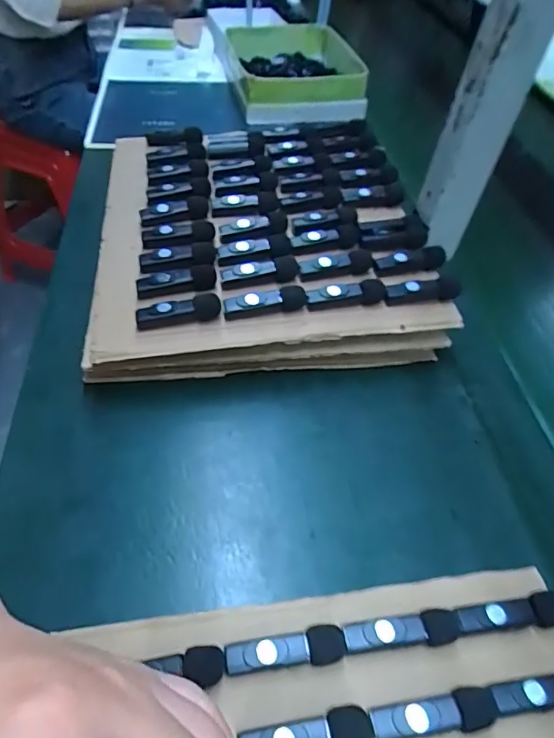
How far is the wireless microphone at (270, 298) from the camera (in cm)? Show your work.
Edge pixels: (224, 305), (306, 297)
True size across the view ≈ 6.5 cm
Apparent size = sqrt((306 - 224)^2 + (305 - 297)^2) = 82 px
Focal length ≈ 480 px
Distance from the camera = focal length * true size / apparent size = 480 * 6.5 / 82 = 38.0 cm
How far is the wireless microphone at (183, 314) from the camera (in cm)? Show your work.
Edge pixels: (136, 322), (221, 304)
True size across the view ≈ 6.6 cm
Apparent size = sqrt((221 - 136)^2 + (322 - 304)^2) = 87 px
Distance from the camera = focal length * true size / apparent size = 480 * 6.6 / 87 = 36.4 cm
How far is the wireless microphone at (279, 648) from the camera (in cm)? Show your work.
Edge pixels: (224, 657), (345, 642)
True size across the view ≈ 6.6 cm
Apparent size = sqrt((345 - 224)^2 + (657 - 642)^2) = 122 px
Distance from the camera = focal length * true size / apparent size = 480 * 6.6 / 122 = 26.0 cm
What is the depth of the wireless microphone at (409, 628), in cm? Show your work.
Edge pixels: (345, 642), (458, 624)
True size across the view ≈ 6.5 cm
Apparent size = sqrt((458 - 345)^2 + (642 - 624)^2) = 114 px
Distance from the camera = focal length * true size / apparent size = 480 * 6.5 / 114 = 27.4 cm
